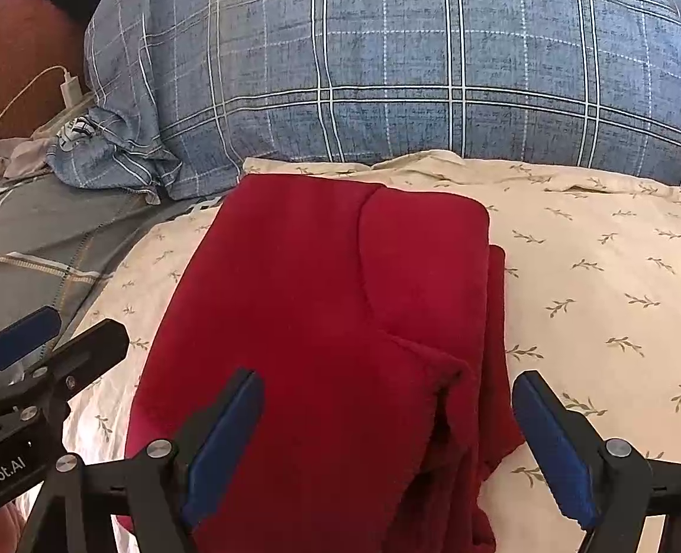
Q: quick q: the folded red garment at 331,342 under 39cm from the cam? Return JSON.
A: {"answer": true}
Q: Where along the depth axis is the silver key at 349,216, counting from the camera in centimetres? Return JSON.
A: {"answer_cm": null}
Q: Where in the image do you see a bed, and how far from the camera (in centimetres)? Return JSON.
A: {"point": [674, 295], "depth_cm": 18.0}
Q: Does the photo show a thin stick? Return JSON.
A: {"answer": false}
